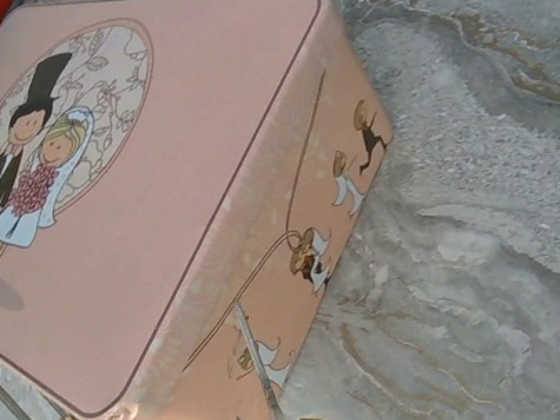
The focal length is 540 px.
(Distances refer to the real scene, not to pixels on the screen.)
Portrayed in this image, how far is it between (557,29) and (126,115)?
0.198m

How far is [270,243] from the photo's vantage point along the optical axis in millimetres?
201

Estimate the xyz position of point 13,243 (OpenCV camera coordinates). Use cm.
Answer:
(-11.4, 1.5, 23.0)

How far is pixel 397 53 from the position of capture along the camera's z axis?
0.961 ft

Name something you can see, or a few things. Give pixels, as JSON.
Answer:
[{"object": "key", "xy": [271, 401]}]

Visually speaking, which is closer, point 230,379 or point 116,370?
point 116,370

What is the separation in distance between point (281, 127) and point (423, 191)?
85mm

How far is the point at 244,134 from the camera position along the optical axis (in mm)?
193

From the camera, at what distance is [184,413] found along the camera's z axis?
182 millimetres

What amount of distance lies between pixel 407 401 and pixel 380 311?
0.039 meters

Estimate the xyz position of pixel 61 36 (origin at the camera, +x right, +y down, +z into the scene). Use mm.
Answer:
(-116, -92, 293)

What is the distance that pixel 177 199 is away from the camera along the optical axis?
0.632 ft

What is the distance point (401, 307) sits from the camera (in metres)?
0.224

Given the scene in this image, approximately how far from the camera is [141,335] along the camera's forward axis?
17.0cm

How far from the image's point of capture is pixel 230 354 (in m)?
0.195

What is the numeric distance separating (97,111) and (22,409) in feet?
0.595

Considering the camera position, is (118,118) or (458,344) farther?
(118,118)

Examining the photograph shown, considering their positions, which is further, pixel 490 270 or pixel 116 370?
pixel 490 270
